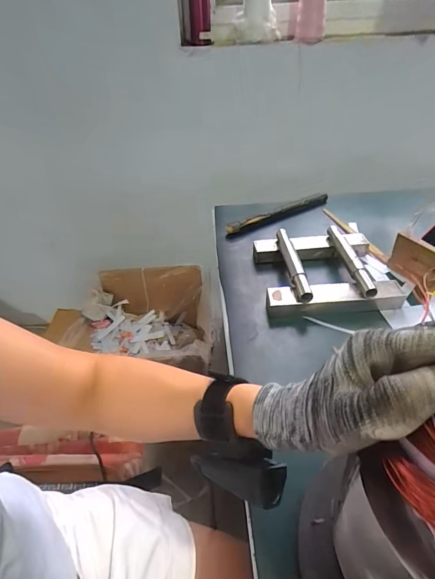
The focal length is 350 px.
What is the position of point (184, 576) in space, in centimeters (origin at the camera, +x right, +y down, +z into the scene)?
(-3.9, 34.3, 42.0)

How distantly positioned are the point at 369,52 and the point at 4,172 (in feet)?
5.003

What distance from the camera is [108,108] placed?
120.5cm

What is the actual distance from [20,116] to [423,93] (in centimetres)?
150.8

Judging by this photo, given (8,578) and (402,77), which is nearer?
(8,578)

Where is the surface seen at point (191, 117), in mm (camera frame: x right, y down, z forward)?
(-93, -607, 1243)

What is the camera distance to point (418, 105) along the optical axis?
1330mm

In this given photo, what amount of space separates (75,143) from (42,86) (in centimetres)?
25.2

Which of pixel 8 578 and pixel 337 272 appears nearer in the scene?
pixel 8 578

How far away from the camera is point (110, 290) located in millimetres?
1105

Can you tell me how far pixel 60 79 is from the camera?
1146mm

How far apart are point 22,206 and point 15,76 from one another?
0.689 m

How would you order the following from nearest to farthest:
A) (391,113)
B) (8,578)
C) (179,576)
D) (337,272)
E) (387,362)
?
(387,362) < (8,578) < (179,576) < (337,272) < (391,113)

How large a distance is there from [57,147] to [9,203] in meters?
0.471

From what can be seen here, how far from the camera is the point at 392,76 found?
1.184 metres

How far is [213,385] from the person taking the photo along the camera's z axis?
10.78 inches

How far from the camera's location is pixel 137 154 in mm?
1471

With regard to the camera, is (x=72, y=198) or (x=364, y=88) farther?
(x=72, y=198)

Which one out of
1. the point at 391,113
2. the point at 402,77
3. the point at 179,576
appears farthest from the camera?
the point at 391,113

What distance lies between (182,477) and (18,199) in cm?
148.9

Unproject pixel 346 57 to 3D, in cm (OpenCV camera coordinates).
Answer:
(38.6, -69.8, 105.6)

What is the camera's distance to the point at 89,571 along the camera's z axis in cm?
39.9

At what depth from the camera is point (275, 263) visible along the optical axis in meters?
0.608
